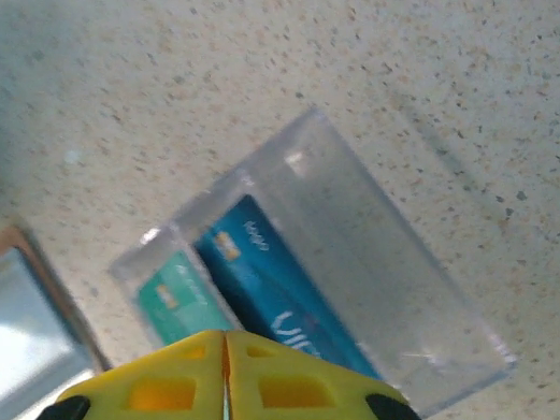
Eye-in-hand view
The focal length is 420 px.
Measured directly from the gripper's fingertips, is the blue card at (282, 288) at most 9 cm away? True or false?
true
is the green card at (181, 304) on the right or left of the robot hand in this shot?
left
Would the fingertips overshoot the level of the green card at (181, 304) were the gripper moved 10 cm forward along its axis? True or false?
true
